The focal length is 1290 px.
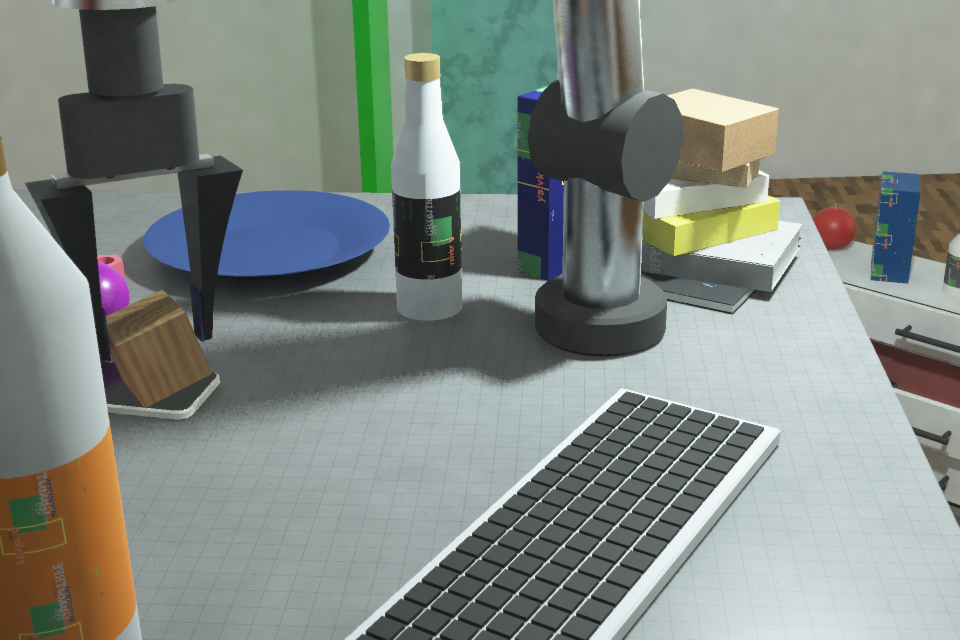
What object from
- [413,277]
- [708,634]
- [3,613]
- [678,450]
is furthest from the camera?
[413,277]

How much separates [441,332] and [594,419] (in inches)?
8.69

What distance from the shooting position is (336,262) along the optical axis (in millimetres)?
1235

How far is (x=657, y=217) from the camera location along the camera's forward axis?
3.937 ft

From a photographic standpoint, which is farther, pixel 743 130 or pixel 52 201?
pixel 743 130

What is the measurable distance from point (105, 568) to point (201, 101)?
348.2 cm

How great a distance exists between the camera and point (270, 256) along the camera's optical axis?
129.6cm

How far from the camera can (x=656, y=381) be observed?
1.047 meters

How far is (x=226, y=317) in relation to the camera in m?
1.172

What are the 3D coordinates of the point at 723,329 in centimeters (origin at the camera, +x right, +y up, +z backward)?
(21.4, -0.8, -113.6)

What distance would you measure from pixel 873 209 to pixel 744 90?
0.553m

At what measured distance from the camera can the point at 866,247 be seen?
237.2cm

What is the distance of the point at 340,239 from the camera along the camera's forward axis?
133.4 cm

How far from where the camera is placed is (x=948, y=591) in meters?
0.790

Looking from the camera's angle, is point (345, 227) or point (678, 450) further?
point (345, 227)

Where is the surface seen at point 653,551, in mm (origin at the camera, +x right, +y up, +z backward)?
(108, -144, -802)

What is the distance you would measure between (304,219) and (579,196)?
0.421m
